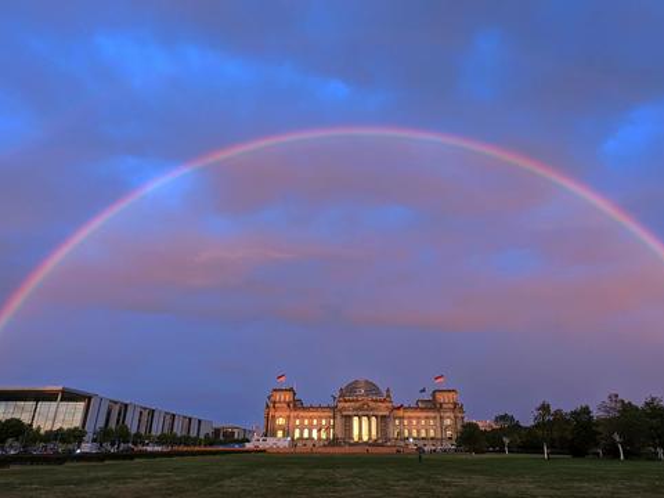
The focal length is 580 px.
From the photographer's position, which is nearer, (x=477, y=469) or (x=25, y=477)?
(x=25, y=477)

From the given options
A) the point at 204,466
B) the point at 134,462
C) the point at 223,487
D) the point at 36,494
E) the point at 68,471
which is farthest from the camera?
the point at 134,462

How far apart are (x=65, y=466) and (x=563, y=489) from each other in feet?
163

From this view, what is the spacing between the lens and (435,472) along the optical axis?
5018cm

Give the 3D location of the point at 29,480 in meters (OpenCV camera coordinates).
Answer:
(-19.34, 14.90, 37.69)

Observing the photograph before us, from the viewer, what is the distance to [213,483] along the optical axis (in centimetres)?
3722

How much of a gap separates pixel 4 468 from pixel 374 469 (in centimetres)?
3597

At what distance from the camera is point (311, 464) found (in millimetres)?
70479

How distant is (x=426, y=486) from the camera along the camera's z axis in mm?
34359

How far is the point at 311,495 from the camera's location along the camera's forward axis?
2812 centimetres

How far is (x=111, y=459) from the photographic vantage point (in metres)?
80.4

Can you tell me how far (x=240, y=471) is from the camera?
5272 centimetres

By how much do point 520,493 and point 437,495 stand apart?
474cm

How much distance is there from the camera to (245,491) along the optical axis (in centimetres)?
3075

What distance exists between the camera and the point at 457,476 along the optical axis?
43935 mm

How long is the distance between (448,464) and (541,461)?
16646 mm

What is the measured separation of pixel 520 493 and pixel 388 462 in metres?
48.8

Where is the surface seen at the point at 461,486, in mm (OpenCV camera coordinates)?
(7707, 14134, 33973)

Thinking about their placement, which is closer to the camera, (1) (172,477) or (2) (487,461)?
(1) (172,477)

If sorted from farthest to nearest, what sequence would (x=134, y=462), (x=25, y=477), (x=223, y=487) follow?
(x=134, y=462)
(x=25, y=477)
(x=223, y=487)

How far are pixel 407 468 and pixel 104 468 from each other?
2995 centimetres

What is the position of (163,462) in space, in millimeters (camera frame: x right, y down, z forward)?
(-21497, 27521, 74809)
